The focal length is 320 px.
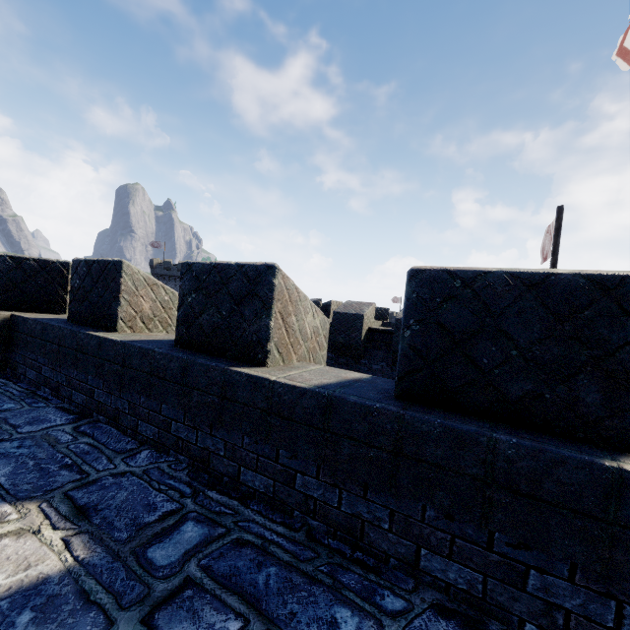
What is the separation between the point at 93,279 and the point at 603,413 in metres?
5.56

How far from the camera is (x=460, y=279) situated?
2135 mm

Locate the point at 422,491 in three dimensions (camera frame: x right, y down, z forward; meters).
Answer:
(0.67, 1.10, 1.96)

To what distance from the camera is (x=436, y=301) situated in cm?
221

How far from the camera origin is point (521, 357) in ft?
6.41

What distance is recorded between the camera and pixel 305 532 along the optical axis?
90.6 inches

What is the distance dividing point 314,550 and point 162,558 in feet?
3.15

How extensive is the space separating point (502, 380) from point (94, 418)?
14.4ft

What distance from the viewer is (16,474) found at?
2625 millimetres

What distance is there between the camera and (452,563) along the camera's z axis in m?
1.87

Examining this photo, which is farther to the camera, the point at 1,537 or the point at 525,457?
the point at 1,537

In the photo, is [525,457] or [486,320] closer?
[525,457]

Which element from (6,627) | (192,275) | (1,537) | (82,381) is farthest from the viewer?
(82,381)

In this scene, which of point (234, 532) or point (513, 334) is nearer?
point (513, 334)

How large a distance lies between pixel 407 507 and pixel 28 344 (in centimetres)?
583

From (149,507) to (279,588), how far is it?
1201 millimetres

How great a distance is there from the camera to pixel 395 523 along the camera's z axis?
2.04 meters

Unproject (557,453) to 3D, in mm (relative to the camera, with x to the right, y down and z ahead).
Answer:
(1262, 719, 1639)

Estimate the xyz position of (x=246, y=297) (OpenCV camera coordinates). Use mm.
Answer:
(-666, -168, 3068)

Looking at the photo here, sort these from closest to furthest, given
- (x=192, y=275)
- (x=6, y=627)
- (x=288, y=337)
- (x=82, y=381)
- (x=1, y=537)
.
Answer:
(x=6, y=627), (x=1, y=537), (x=288, y=337), (x=192, y=275), (x=82, y=381)

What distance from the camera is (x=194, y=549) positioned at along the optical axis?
204 centimetres

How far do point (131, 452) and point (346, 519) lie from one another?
2.27 m

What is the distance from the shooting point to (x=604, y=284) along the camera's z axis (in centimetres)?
177
